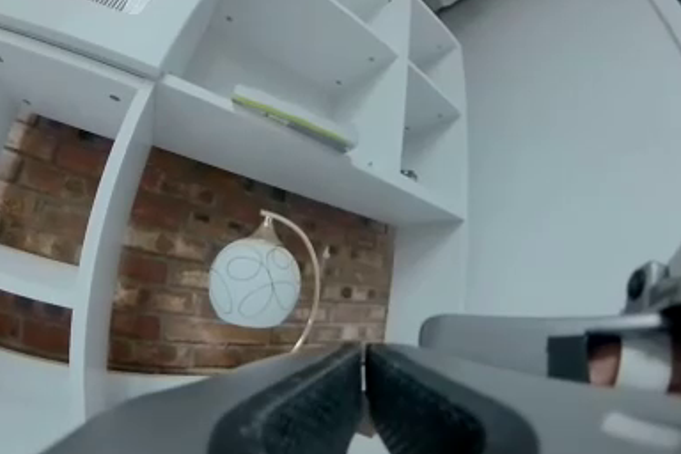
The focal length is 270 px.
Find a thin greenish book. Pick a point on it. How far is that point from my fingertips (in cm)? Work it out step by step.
Where the fingertips would meet: at (372, 331), depth ≈ 11.0 cm
Thin greenish book: at (297, 116), depth ≈ 34.7 cm
Ahead = object depth - fingertip depth = 34.7 - 11.0 = 23.7 cm
Right of the fingertips ≈ -8.5 cm
Down from the fingertips ≈ -17.9 cm
Total distance = √(ahead² + right² + down²) = √(23.7² + (-8.5)² + (-17.9)²) = 30.9 cm
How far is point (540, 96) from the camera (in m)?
0.791
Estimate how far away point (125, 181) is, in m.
0.275
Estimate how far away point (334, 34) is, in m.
0.526
